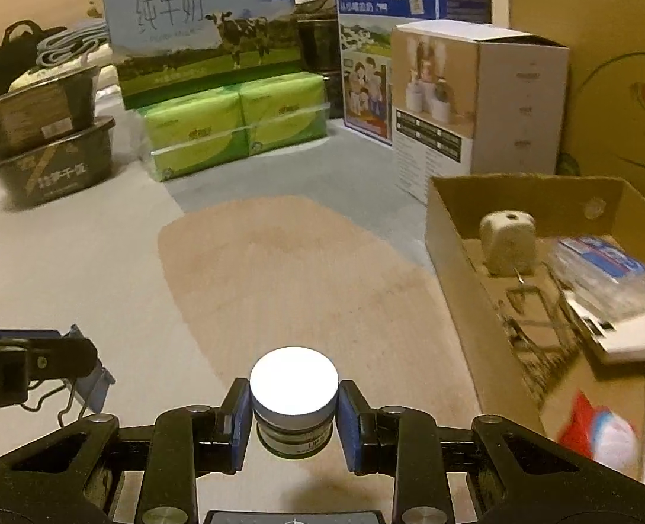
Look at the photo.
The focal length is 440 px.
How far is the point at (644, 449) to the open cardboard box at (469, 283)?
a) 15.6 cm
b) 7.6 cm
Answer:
a
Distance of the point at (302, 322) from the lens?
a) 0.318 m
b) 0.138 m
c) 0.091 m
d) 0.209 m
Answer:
a
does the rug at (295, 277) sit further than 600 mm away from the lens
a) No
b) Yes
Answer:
a
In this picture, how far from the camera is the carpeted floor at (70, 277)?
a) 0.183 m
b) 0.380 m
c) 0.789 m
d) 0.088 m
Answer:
b
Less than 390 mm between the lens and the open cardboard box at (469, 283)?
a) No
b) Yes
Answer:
b
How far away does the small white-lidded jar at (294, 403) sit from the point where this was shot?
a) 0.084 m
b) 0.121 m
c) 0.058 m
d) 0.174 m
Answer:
b
